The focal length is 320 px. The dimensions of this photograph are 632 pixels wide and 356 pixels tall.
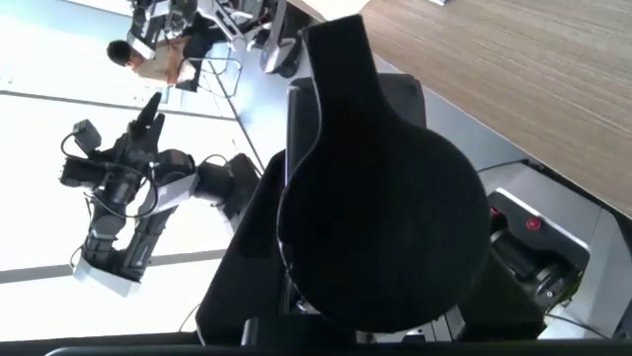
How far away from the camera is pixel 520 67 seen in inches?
14.98

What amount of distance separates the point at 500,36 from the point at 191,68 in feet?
11.834

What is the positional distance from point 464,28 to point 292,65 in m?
2.154

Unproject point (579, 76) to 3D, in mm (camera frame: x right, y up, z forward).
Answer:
(272, 103, 331)

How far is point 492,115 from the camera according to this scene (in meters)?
0.405

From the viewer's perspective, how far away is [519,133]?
377 mm

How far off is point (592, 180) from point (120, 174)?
27.75 inches

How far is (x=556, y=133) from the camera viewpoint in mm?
345

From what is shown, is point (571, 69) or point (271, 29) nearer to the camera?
point (571, 69)

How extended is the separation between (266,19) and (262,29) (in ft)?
0.239

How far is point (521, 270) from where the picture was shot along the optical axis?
81.5 centimetres

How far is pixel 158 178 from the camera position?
0.633 metres

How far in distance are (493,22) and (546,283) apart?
68.0 cm

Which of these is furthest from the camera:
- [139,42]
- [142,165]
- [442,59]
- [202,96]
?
[202,96]

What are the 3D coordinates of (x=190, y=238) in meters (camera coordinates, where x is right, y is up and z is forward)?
(-0.829, -0.409, 2.119)

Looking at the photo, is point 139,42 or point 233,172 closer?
point 233,172

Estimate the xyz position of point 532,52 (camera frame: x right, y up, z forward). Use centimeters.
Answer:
(25.0, 14.3, 37.0)

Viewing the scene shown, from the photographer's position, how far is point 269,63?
232.2cm

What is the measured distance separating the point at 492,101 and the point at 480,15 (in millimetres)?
121

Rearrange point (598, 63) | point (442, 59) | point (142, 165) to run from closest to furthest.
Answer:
1. point (598, 63)
2. point (442, 59)
3. point (142, 165)

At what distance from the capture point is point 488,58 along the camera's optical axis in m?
0.415

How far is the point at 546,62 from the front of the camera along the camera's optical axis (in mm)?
358

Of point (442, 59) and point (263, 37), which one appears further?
point (263, 37)
